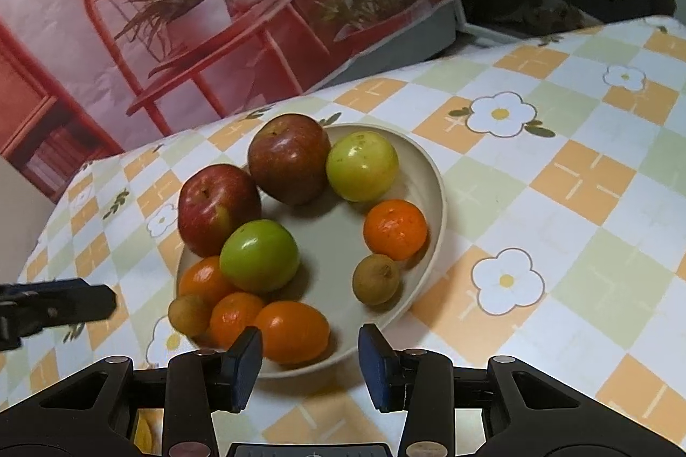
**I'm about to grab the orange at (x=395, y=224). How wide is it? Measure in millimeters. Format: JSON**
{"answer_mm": 37}

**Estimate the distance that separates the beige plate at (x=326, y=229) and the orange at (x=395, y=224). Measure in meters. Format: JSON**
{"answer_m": 0.068}

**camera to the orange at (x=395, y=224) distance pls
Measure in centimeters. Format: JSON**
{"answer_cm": 22.1}

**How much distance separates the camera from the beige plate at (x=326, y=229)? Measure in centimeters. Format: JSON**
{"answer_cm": 27.8}

